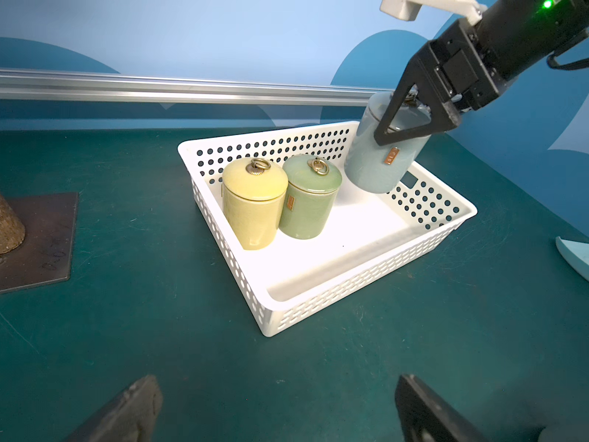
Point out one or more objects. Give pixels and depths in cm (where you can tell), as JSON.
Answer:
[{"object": "basket", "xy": [312, 309]}, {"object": "yellow canister", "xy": [255, 202], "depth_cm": 27.1}, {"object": "green canister", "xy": [307, 202], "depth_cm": 30.9}, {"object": "blue canister", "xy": [377, 164], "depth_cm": 30.7}]

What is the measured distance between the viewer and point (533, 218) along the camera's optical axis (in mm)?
529

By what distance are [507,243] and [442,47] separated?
378 millimetres

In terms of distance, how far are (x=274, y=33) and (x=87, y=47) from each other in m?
0.31

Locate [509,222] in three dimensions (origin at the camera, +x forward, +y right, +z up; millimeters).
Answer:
(499, 406, -5)

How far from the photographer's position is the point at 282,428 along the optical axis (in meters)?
0.20

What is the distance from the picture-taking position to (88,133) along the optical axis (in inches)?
16.47

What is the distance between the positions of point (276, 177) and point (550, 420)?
37.7 cm

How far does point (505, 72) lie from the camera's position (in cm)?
21.3

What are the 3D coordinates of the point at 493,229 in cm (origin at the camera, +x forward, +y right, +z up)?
(47.2, 35.6, -1.7)

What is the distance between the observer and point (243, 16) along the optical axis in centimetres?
44.5

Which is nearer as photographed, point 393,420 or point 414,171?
point 393,420

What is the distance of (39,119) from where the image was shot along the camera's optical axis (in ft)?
1.31

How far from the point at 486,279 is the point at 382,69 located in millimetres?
474

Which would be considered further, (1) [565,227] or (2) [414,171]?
(1) [565,227]

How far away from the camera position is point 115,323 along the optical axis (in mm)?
227

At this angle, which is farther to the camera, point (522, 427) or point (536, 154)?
point (536, 154)

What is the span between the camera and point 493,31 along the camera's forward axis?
0.21 meters
